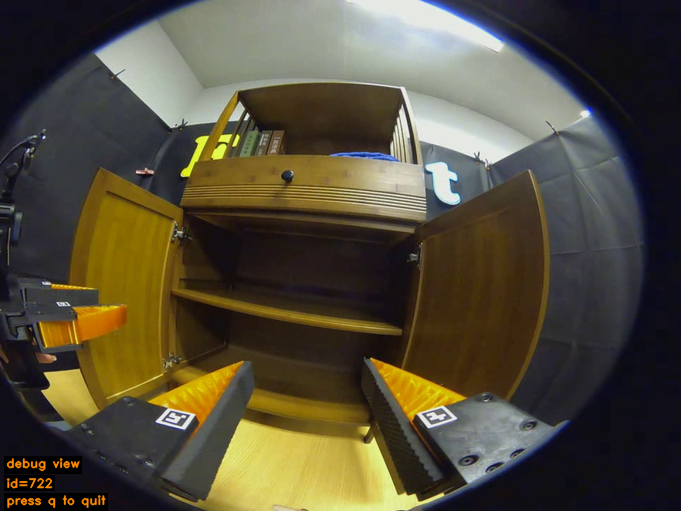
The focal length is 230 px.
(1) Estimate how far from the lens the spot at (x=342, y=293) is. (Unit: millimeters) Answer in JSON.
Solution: {"value_mm": 767}
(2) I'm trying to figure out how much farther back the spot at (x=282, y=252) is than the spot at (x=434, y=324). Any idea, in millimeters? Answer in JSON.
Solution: {"value_mm": 477}
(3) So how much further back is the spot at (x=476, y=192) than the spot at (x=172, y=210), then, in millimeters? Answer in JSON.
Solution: {"value_mm": 674}
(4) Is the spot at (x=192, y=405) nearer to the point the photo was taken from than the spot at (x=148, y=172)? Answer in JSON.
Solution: {"value": true}
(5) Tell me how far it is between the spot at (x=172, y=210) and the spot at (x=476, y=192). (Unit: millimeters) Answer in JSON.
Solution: {"value_mm": 1365}
